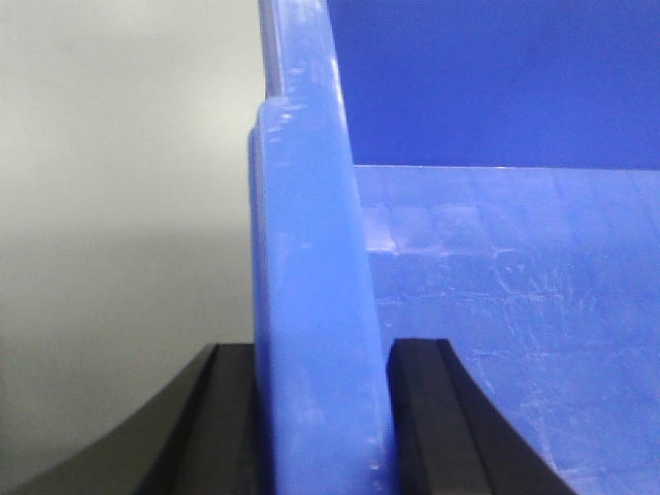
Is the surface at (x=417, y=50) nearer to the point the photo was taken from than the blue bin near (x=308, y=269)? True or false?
false
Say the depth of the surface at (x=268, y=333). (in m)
0.085 metres
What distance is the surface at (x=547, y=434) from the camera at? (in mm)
262 millimetres
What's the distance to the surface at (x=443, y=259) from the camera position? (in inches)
11.8 inches
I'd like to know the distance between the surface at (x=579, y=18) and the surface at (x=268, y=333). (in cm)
24.1 centimetres
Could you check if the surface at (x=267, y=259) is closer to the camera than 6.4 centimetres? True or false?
false
